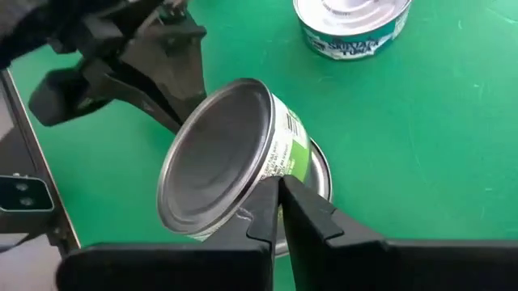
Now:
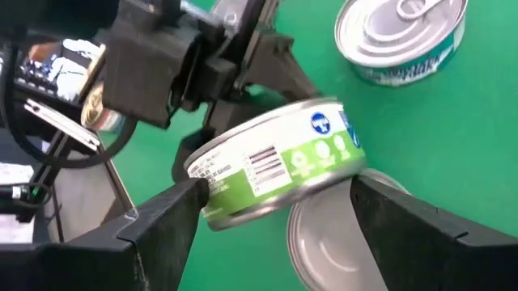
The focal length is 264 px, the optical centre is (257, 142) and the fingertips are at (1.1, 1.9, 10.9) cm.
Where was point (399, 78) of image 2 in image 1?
[340, 52]
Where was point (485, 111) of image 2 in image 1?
[401, 100]
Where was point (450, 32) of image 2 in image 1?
[393, 19]
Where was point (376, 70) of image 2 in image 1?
[323, 38]
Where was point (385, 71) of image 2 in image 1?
[330, 41]
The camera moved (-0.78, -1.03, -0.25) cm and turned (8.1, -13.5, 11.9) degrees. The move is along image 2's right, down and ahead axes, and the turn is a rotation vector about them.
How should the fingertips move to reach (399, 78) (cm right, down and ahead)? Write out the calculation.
Same point in image 1: (340, 52)
Lens distortion: small
With the camera's turn undone = (340, 52) rotated by (-8.1, 13.5, -11.9) degrees = (391, 63)
Disparity in y = 63 − 78 = -15 px
Pixels from centre = 63 − 142 = -79 px
Depth = (focal length × move down − pixels from centre × move ahead) / disparity = (264 × (-1.03) − (-79) × (-0.25)) / (-15) = (-271.92 − 19.75) / (-15) = -291.67 / (-15) = 19.4 cm
Right of the camera = (x − centre x) × depth / focal length = (399 − 257) × 19.4 / 264 = 10.4 cm
Down from the camera = (y − centre y) × depth / focal length = (78 − 142) × 19.4 / 264 = -4.7 cm
Offset = (right, down, depth) − fingertips = (10.4, -4.7, 19.4) − (1.1, 1.9, 10.9) = (9.3, -6.6, 8.5) cm
Is that point where the fingertips would close? no
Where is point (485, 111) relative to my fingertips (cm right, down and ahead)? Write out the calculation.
Same point in image 1: (401, 100)
Lens distortion: small
With the camera's turn undone = (401, 100) rotated by (-8.1, 13.5, -11.9) degrees = (480, 94)
Disparity in y = 94 − 111 = -17 px
Pixels from centre = 94 − 142 = -48 px
Depth = (focal length × move down − pixels from centre × move ahead) / disparity = (264 × (-1.03) − (-48) × (-0.25)) / (-17) = (-271.92 − 12) / (-17) = -283.92 / (-17) = 16.7 cm
Right of the camera ≈ 14.6 cm
Down from the camera ≈ -2.0 cm
Offset = (right, down, depth) − fingertips = (14.6, -2.0, 16.7) − (1.1, 1.9, 10.9) = (13.5, -3.9, 5.8) cm
Is that point where the fingertips would close? no
